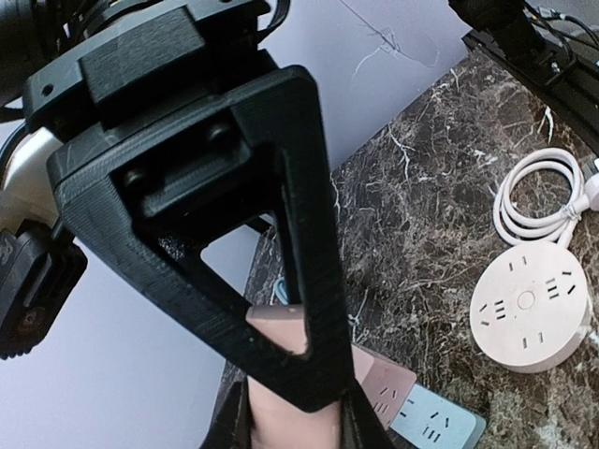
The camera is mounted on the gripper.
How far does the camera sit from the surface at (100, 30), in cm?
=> 8.0 centimeters
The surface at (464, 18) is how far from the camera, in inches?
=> 12.0 inches
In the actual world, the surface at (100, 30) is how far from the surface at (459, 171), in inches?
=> 15.6 inches
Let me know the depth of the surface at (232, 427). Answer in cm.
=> 6.5 centimeters
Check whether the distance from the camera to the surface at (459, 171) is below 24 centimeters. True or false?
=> false
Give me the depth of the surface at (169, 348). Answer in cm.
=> 60.0 centimeters
